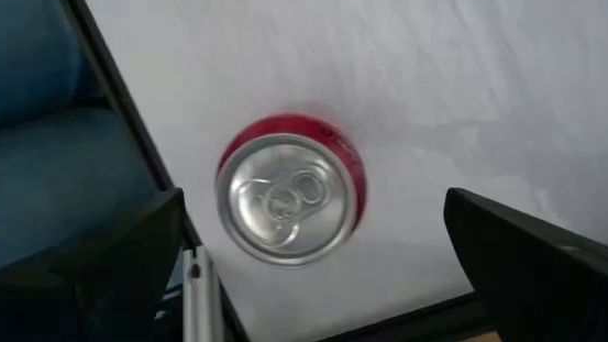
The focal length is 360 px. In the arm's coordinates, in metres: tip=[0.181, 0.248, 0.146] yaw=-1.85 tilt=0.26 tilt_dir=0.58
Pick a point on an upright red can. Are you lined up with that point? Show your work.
Upright red can: at (288, 203)
Going straight down, the gripper lands at: (329, 178)
Error right in the picture ≈ -0.016 m
Error up in the picture ≈ -0.011 m
Picture right, in the arm's axes = (cos(yaw), sin(yaw)) = (cos(-1.85), sin(-1.85)) = (-0.276, -0.961)
Picture up, in the arm's axes = (-sin(yaw), cos(yaw)) = (0.961, -0.276)
Move = error right × picture right + error up × picture up = -0.016 × (-0.276, -0.961) + (-0.011) × (0.961, -0.276) = (-0.006, 0.018) m
Goal = tip + move = (0.181, 0.248) + (-0.006, 0.018) = (0.175, 0.266) m
Length of the move = √((-0.006)² + 0.018²) = 0.019 m
Lined up (within 0.02 m)? 0.019 < 0.02, so yes
